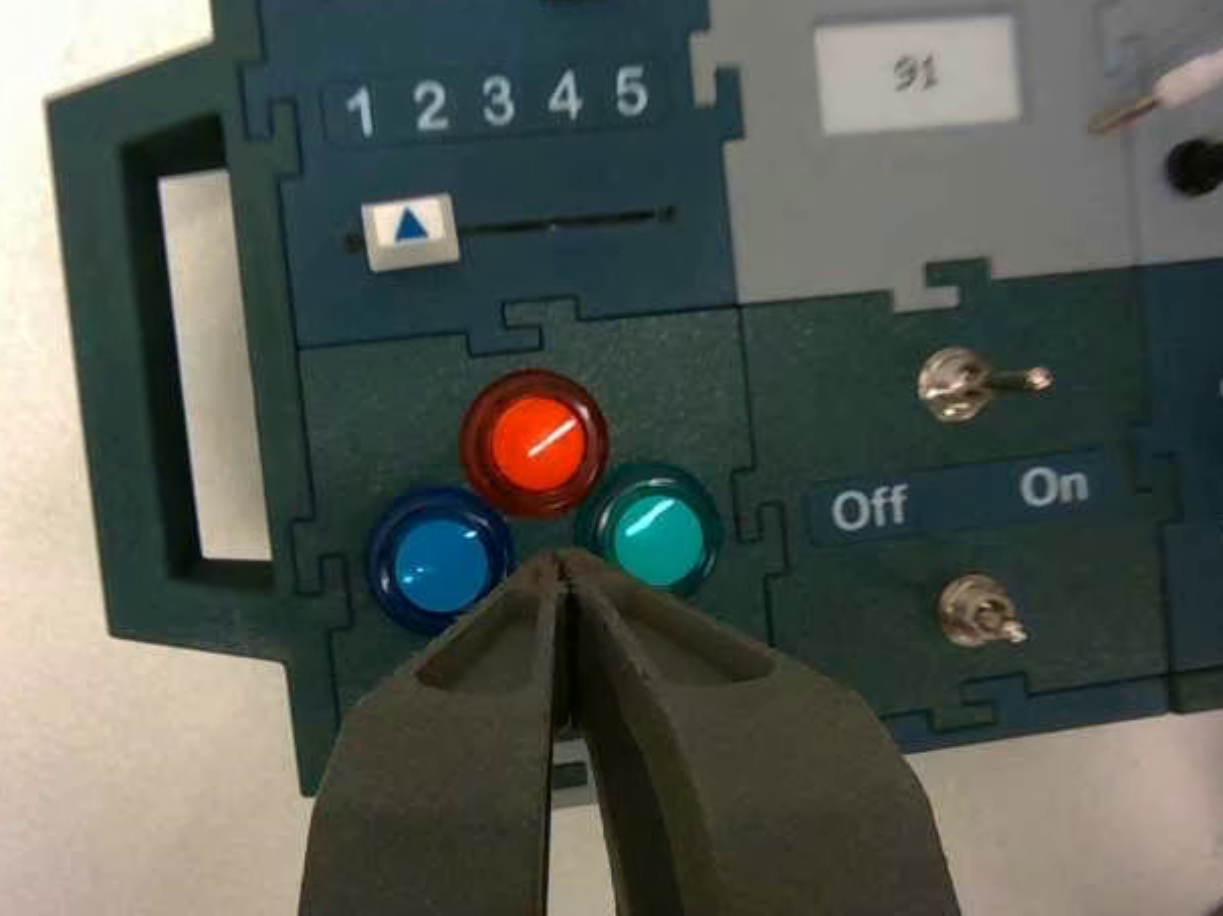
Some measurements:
Query: Check whether the width of the red button is under 2.5 inches.
Result: yes
Query: Distance from the red button at (537, 442) to the small display at (917, 75)? Report lengths in inches.
Result: roughly 5.0 inches
Query: Distance of the red button from the lens? Report lengths in inches.
Result: roughly 7.5 inches
